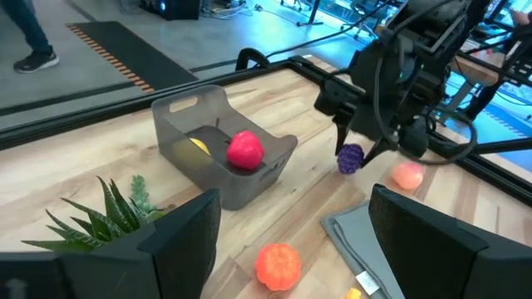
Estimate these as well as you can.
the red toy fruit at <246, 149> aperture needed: 5.6 cm.
